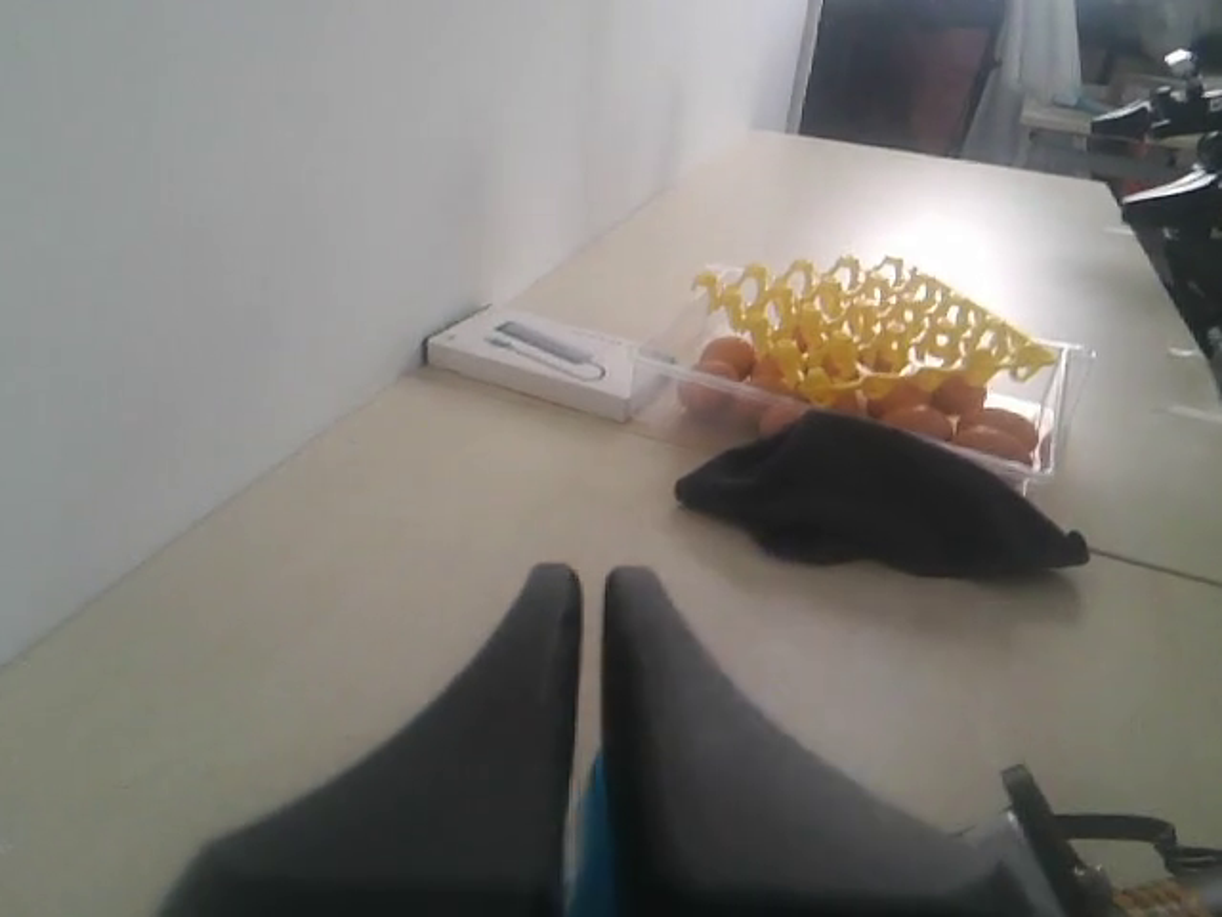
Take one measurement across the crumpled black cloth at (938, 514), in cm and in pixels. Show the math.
Actual size ~ 25.7 cm
Endpoints: (708, 462), (1087, 548)
Size in the image = sqrt((1087 - 708)**2 + (548 - 462)**2) = 389 px
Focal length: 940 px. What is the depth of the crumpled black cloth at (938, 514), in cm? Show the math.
Depth = focal length * actual size / size in the image = 940 * 25.7 / 389 = 62.1 cm
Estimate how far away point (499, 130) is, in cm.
81.9
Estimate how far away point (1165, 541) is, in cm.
68.1
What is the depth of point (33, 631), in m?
0.481
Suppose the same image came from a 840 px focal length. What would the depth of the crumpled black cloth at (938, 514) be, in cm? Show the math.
Depth = focal length * actual size / size in the image = 840 * 25.7 / 389 = 55.5 cm
